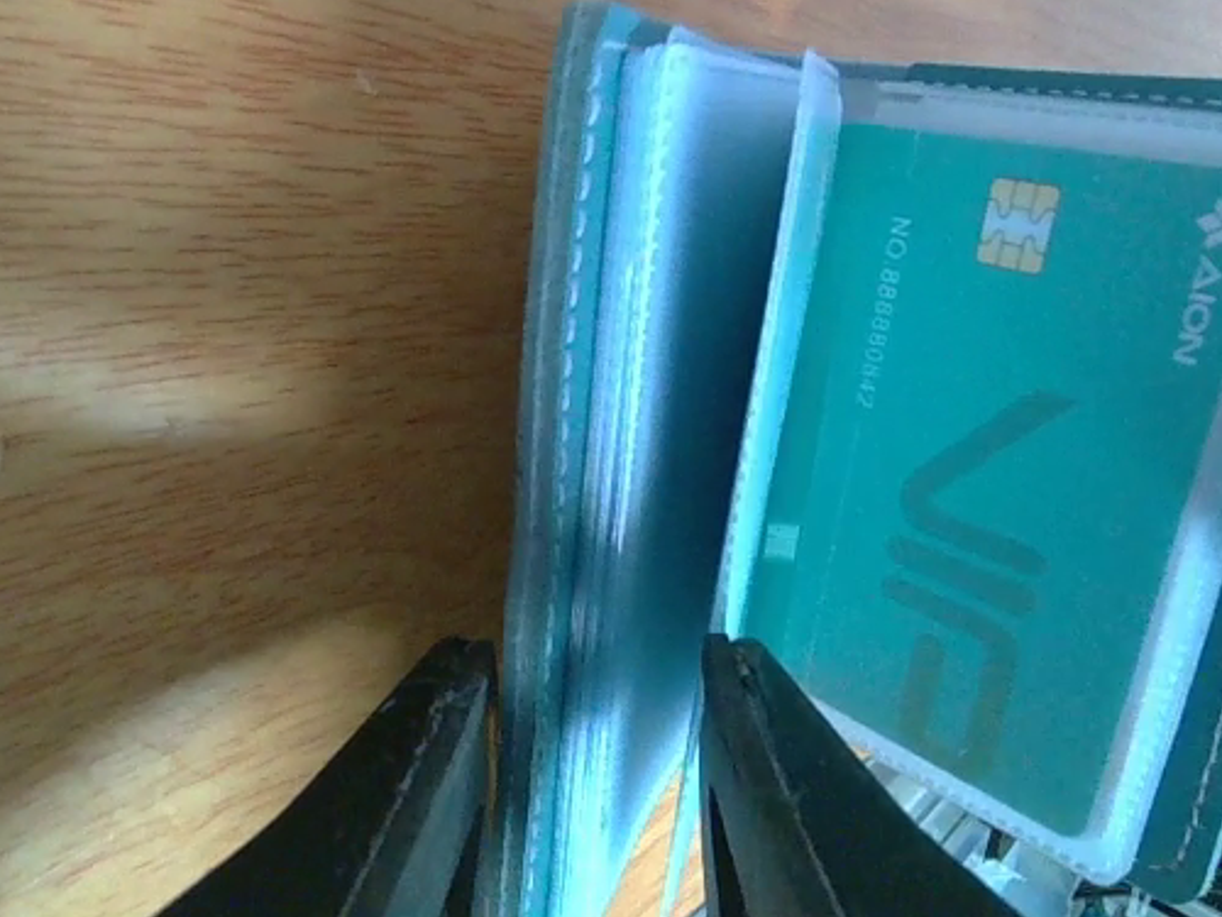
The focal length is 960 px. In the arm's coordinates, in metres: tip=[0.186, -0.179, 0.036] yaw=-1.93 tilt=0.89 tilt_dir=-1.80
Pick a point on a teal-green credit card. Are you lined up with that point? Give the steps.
Teal-green credit card: at (1017, 482)
Spot straight below the gripper: (576, 678)
Offset right in the picture: about 0.038 m
Offset up in the picture: about 0.018 m
Picture right, in the arm's axes = (cos(yaw), sin(yaw)) = (cos(-1.93), sin(-1.93)) = (-0.352, -0.936)
Picture up, in the arm's axes = (-sin(yaw), cos(yaw)) = (0.936, -0.352)
Move = offset right * picture right + offset up * picture up = 0.038 * (-0.352, -0.936) + 0.018 * (0.936, -0.352) = (0.003, -0.042) m
New position = tip + move = (0.186, -0.179) + (0.003, -0.042) = (0.189, -0.221) m
Distance to move = sqrt(0.003^2 + (-0.042)^2) = 0.042 m
Lined up (within 0.02 m)? 0.042 >= 0.02, so no
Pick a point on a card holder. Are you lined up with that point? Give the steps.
Card holder: at (663, 409)
Spot straight below the gripper: (576, 678)
Offset right in the picture: about 0.013 m
Offset up in the picture: about 0.026 m
Picture right, in the arm's axes = (cos(yaw), sin(yaw)) = (cos(-1.93), sin(-1.93)) = (-0.352, -0.936)
Picture up, in the arm's axes = (-sin(yaw), cos(yaw)) = (0.936, -0.352)
Move = offset right * picture right + offset up * picture up = 0.013 * (-0.352, -0.936) + 0.026 * (0.936, -0.352) = (0.020, -0.021) m
New position = tip + move = (0.186, -0.179) + (0.020, -0.021) = (0.206, -0.200) m
Distance to move = sqrt(0.020^2 + (-0.021)^2) = 0.029 m
Lined up (within 0.02 m)? 0.029 >= 0.02, so no
